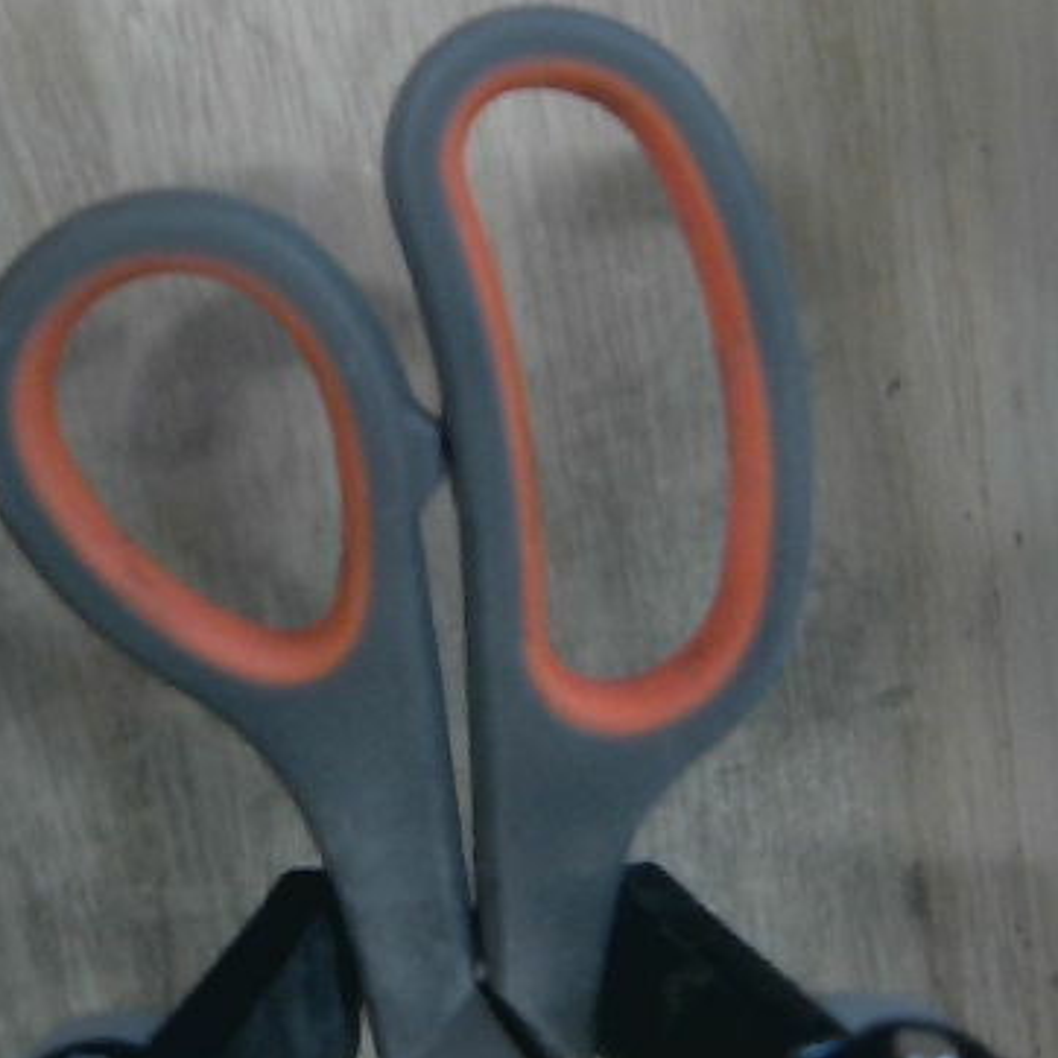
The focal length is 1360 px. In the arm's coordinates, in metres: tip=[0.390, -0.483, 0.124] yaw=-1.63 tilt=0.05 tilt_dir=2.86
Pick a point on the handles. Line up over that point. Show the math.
Handles: at (419, 726)
Where the gripper would land: (468, 922)
Gap right in the picture ≈ -0.006 m
Gap up in the picture ≈ 0.034 m
Picture right, in the arm's axes = (cos(yaw), sin(yaw)) = (cos(-1.63), sin(-1.63)) = (-0.059, -0.998)
Picture up, in the arm's axes = (-sin(yaw), cos(yaw)) = (0.998, -0.059)
Move = gap right · picture right + gap up · picture up = -0.006 · (-0.059, -0.998) + 0.034 · (0.998, -0.059) = (0.034, 0.004) m
Target = tip + move = (0.390, -0.483) + (0.034, 0.004) = (0.424, -0.479) m
Distance to move = √(0.034² + 0.004²) = 0.034 m
Lined up before moving (within 0.02 m)? 0.034 ≥ 0.02, so no
